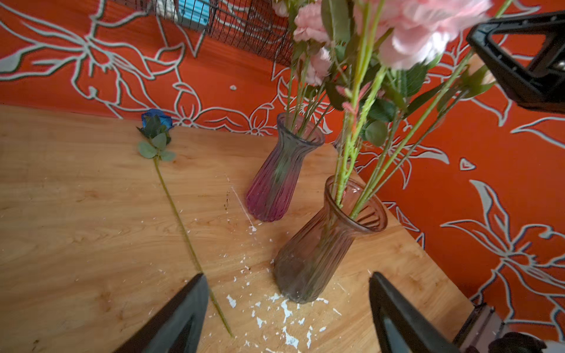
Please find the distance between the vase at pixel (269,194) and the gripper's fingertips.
about 332 mm
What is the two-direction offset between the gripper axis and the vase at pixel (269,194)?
left 34 mm / down 146 mm
